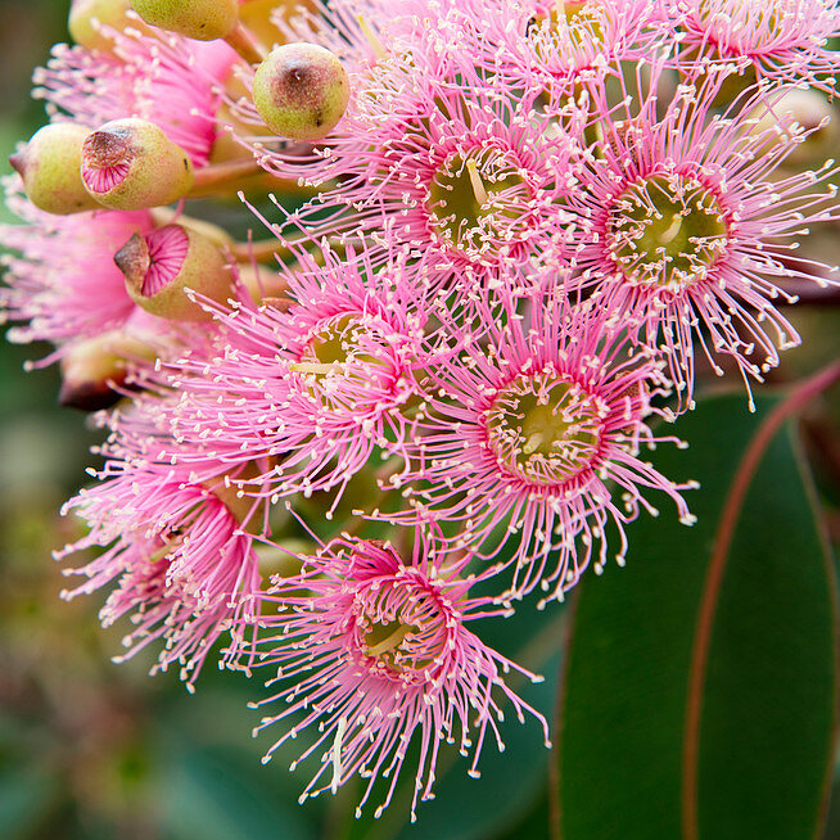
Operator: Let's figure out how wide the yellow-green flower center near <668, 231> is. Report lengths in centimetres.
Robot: 1.2 cm
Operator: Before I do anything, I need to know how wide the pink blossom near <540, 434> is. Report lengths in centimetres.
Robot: 3.0 cm
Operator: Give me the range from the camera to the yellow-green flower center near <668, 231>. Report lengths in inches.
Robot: 7.5 in
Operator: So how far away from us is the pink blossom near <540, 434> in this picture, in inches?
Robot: 7.6 in
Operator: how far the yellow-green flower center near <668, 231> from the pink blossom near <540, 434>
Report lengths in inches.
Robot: 0.9 in
